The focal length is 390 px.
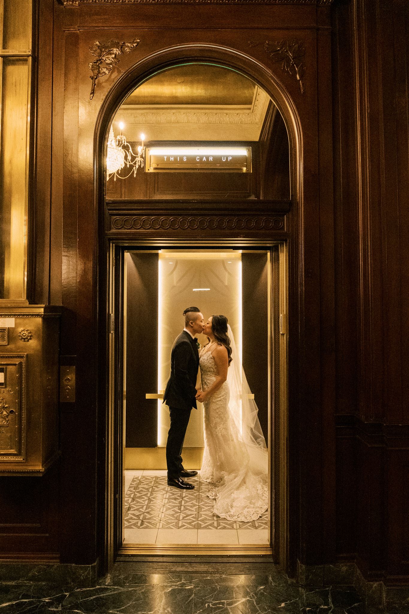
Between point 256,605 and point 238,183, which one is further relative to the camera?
point 238,183

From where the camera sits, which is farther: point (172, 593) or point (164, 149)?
point (164, 149)

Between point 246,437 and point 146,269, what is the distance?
7.66 ft

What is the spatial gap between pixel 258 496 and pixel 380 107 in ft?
11.5

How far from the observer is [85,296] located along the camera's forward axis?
2.71 meters

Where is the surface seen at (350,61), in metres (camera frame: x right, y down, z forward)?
(1.04, -1.75, 2.80)

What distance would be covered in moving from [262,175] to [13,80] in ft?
6.26

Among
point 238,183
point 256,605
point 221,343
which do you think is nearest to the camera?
point 256,605

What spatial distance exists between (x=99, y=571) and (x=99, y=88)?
3.36 metres

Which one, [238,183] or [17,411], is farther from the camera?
[238,183]

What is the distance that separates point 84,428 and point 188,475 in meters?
2.28

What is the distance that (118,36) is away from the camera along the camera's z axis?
2.79 meters

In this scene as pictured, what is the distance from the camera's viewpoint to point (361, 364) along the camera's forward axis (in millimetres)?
2670

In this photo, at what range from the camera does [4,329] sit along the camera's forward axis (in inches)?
97.7

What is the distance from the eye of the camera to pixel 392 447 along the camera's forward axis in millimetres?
2527

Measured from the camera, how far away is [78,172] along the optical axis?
2.74 m

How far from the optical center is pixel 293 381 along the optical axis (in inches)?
108

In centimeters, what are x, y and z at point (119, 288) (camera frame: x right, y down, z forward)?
(-64, -14, 296)

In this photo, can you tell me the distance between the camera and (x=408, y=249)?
2615mm

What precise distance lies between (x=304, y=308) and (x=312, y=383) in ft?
1.69

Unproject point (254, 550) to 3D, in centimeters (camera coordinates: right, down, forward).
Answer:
(37, 182, 293)

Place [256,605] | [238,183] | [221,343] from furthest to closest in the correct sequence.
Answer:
[221,343], [238,183], [256,605]

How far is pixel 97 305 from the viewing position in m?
2.73
